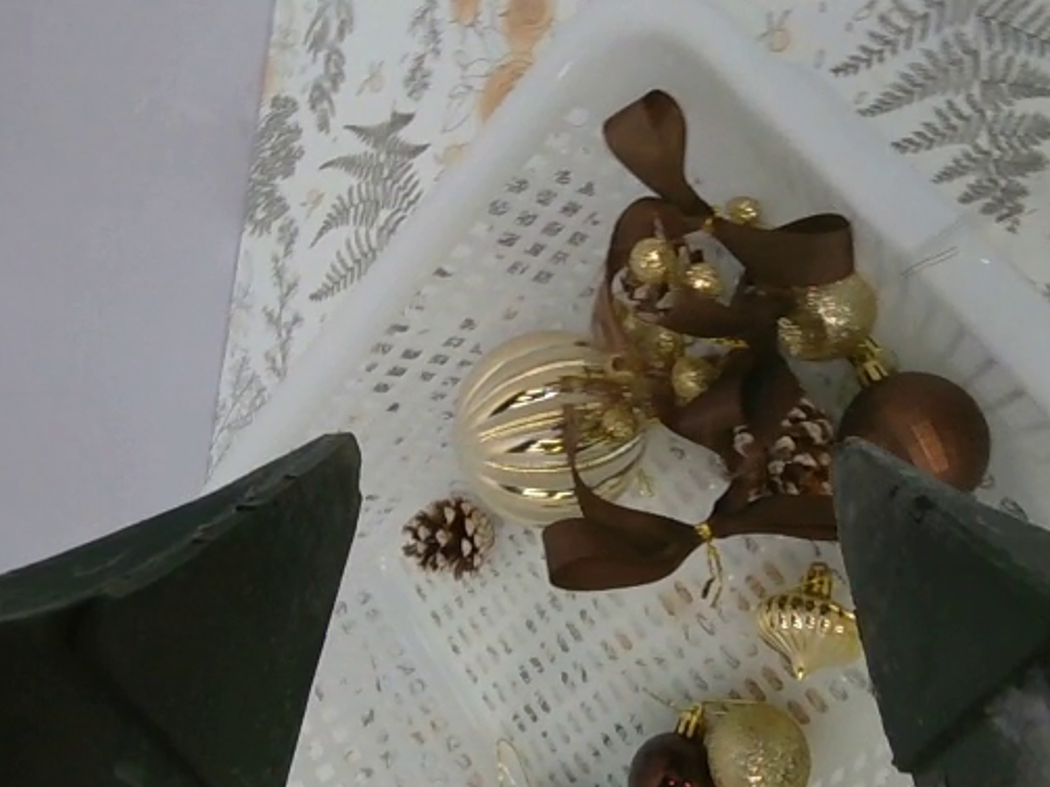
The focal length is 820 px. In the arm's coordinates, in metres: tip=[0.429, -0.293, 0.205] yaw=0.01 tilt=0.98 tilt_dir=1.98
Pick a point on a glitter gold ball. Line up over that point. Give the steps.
Glitter gold ball: pixel (760, 758)
Going straight down, the gripper lands at: (757, 422)
Error right in the picture ≈ -0.019 m
Error up in the picture ≈ -0.128 m
Picture right, in the arm's axes = (cos(yaw), sin(yaw)) = (cos(0.01), sin(0.01)) = (1.000, 0.010)
Picture up, in the arm's axes = (-sin(yaw), cos(yaw)) = (-0.010, 1.000)
Move = error right · picture right + error up · picture up = -0.019 · (1.000, 0.010) + (-0.128) · (-0.010, 1.000) = (-0.018, -0.128) m
New position = tip + move = (0.429, -0.293) + (-0.018, -0.128) = (0.411, -0.421) m
Length of the move = √((-0.018)² + (-0.128)²) = 0.129 m
Already lined up (within 0.02 m)? 0.129 ≥ 0.02, so no
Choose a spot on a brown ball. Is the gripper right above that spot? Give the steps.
Brown ball: pixel (915, 426)
Going straight down, the gripper lands at: (757, 422)
Error right in the picture ≈ 0.034 m
Error up in the picture ≈ -0.003 m
Picture right, in the arm's axes = (cos(yaw), sin(yaw)) = (cos(0.01), sin(0.01)) = (1.000, 0.010)
Picture up, in the arm's axes = (-sin(yaw), cos(yaw)) = (-0.010, 1.000)
Move = error right · picture right + error up · picture up = 0.034 · (1.000, 0.010) + (-0.003) · (-0.010, 1.000) = (0.034, -0.003) m
New position = tip + move = (0.429, -0.293) + (0.034, -0.003) = (0.463, -0.296) m
Length of the move = √(0.034² + (-0.003)²) = 0.034 m
Lined up (within 0.02 m)? 0.034 ≥ 0.02, so no
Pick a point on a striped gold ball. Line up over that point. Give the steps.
Striped gold ball: pixel (537, 426)
Going straight down, the gripper lands at: (757, 422)
Error right in the picture ≈ -0.087 m
Error up in the picture ≈ -0.007 m
Picture right, in the arm's axes = (cos(yaw), sin(yaw)) = (cos(0.01), sin(0.01)) = (1.000, 0.010)
Picture up, in the arm's axes = (-sin(yaw), cos(yaw)) = (-0.010, 1.000)
Move = error right · picture right + error up · picture up = -0.087 · (1.000, 0.010) + (-0.007) · (-0.010, 1.000) = (-0.087, -0.008) m
New position = tip + move = (0.429, -0.293) + (-0.087, -0.008) = (0.342, -0.301) m
Length of the move = √((-0.087)² + (-0.008)²) = 0.087 m
Already lined up (within 0.02 m)? 0.087 ≥ 0.02, so no
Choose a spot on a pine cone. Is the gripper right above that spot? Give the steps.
Pine cone: pixel (445, 533)
Going straight down, the gripper lands at: (757, 422)
Error right in the picture ≈ -0.165 m
Error up in the picture ≈ -0.062 m
Picture right, in the arm's axes = (cos(yaw), sin(yaw)) = (cos(0.01), sin(0.01)) = (1.000, 0.010)
Picture up, in the arm's axes = (-sin(yaw), cos(yaw)) = (-0.010, 1.000)
Move = error right · picture right + error up · picture up = -0.165 · (1.000, 0.010) + (-0.062) · (-0.010, 1.000) = (-0.164, -0.064) m
New position = tip + move = (0.429, -0.293) + (-0.164, -0.064) = (0.265, -0.357) m
Length of the move = √((-0.164)² + (-0.064)²) = 0.176 m
Lined up (within 0.02 m)? 0.176 ≥ 0.02, so no
